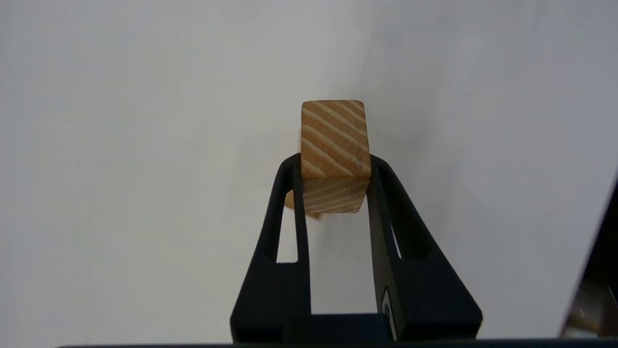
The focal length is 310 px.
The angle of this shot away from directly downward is 9 deg.
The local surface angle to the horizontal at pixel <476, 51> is 0 deg.
